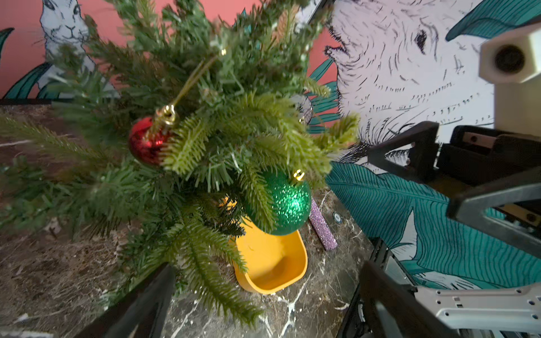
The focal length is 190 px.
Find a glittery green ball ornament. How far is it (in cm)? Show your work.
Location: (292, 196)
Edge pixels: (285, 173), (292, 232)
Size in pixels = sqrt((292 - 285)^2 + (232 - 173)^2) = 59 px
True size ≈ 4.5 cm
Distance from the camera = focal length * true size / size in pixels = 190 * 4.5 / 59 = 14.5 cm
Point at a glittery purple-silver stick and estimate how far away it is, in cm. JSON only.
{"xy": [318, 222], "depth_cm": 56.1}
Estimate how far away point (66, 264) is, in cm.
27.6
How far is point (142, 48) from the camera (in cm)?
11.8
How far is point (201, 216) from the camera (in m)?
0.204
